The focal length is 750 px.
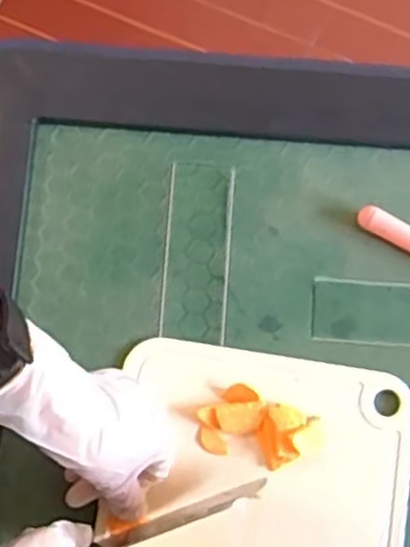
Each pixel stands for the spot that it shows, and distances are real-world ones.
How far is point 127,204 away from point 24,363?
9.38 inches

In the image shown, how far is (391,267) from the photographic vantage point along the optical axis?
0.585 meters

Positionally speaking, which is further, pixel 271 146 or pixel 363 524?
pixel 271 146

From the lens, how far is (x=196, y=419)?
543 millimetres

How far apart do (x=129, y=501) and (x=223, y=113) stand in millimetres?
308

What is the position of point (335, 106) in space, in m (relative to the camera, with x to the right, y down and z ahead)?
(0.106, -0.135, 0.615)

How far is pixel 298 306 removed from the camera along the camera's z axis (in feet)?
1.887

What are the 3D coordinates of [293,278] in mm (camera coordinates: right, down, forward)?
(68, 4, 580)

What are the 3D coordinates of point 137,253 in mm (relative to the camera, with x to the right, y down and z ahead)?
(-53, -15, 583)

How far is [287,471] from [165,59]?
34.3cm

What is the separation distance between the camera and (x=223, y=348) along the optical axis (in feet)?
1.836

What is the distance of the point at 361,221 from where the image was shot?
1.922ft

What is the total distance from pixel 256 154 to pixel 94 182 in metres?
0.131

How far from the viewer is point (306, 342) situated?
1.863 feet

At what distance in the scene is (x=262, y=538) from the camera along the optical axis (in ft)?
1.730

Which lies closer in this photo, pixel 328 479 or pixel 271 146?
pixel 328 479

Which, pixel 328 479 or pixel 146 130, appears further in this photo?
pixel 146 130

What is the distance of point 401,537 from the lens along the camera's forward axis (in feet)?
1.773

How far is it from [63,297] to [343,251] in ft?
0.720

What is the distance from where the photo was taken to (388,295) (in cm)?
58.1

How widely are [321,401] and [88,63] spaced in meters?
0.329
